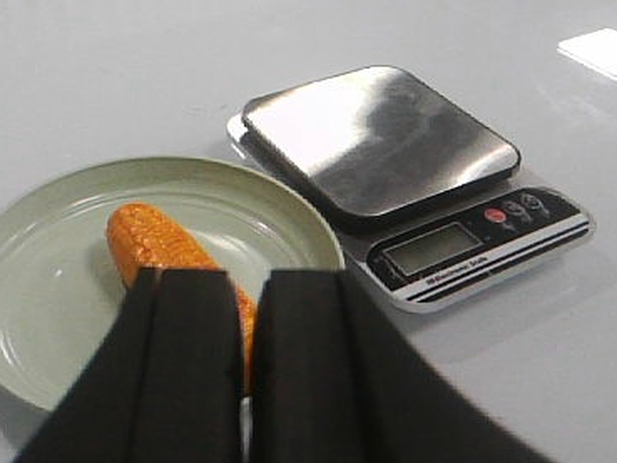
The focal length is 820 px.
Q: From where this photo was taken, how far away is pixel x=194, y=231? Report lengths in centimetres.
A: 48.2
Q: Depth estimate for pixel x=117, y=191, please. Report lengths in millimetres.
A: 494
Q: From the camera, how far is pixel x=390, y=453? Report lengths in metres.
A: 0.077
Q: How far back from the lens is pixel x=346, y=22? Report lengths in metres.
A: 0.733
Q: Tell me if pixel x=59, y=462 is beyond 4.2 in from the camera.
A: No
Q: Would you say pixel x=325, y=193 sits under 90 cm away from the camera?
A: Yes
